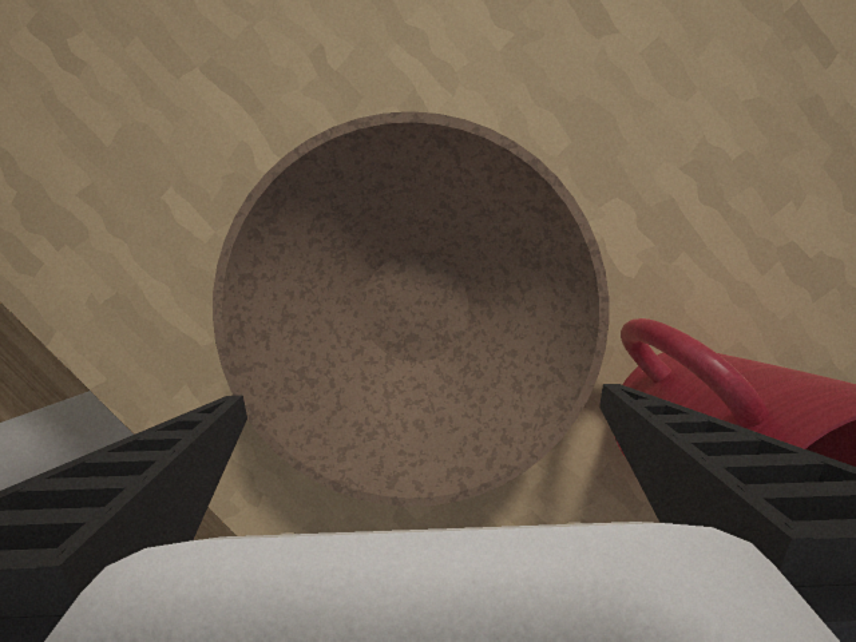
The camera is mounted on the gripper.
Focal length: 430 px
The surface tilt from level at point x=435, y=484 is 60°.
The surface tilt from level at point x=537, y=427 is 55°.
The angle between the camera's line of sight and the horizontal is 83°.
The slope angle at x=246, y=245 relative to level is 60°.
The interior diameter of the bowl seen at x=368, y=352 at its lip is 163 millimetres.
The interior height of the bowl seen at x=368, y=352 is 50 millimetres.
